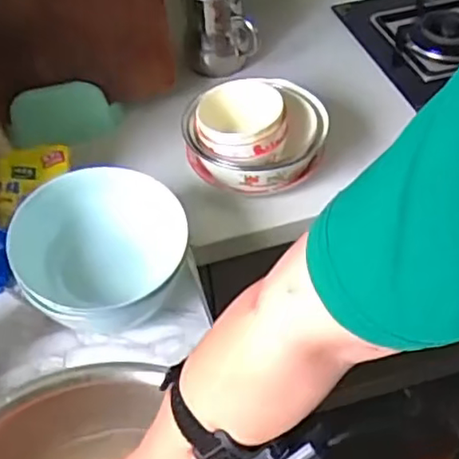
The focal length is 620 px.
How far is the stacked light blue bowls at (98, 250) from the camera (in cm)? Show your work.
Opposite edges: (6, 247), (187, 247)
Physical span ≈ 21.3 cm
Apparent span = 187 - 6 = 181 px
Depth = focal length * physical span / apparent span = 620 * 21.3 / 181 = 73.0 cm
